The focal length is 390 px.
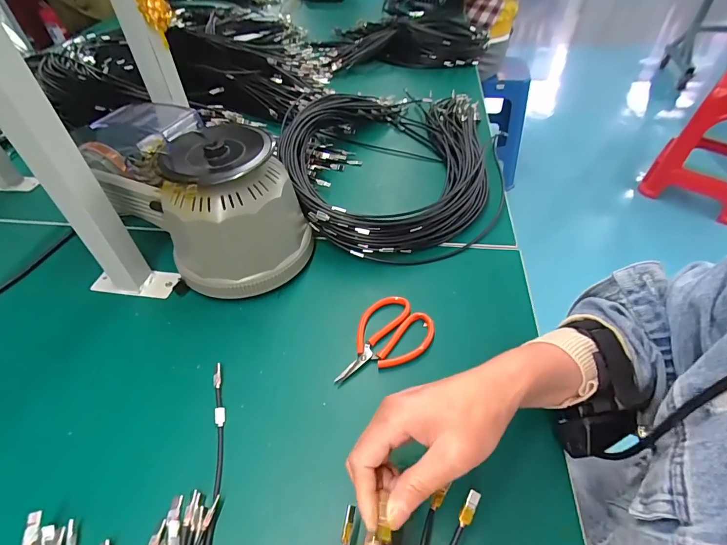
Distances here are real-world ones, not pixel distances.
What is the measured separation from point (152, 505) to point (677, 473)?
361mm

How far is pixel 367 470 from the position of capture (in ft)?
0.78

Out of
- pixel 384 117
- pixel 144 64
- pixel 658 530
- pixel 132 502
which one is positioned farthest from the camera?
pixel 384 117

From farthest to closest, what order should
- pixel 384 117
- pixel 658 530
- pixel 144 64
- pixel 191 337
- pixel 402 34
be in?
1. pixel 402 34
2. pixel 384 117
3. pixel 144 64
4. pixel 191 337
5. pixel 658 530

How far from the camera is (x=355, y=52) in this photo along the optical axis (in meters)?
0.94

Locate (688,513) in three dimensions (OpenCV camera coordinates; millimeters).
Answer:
(178, 132, 212)

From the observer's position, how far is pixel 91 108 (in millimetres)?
576

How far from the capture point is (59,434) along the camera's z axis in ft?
1.13

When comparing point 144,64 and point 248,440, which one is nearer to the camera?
point 248,440

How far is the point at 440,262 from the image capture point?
475 mm

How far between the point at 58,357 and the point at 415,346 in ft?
1.22

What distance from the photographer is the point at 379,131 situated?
714mm

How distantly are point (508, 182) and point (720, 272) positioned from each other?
5.551ft

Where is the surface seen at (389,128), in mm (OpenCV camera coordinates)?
(48, -268, 723)

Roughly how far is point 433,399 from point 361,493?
72mm

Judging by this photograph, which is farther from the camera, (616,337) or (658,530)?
(616,337)

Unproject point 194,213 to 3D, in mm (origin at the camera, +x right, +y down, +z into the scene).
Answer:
(-162, -57, 373)

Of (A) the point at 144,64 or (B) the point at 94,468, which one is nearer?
(B) the point at 94,468

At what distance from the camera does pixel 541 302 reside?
86.67 inches

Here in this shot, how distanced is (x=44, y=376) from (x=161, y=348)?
0.12m

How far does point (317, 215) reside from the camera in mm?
455

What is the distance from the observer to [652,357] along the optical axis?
301mm

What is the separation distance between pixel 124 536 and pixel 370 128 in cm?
65.7
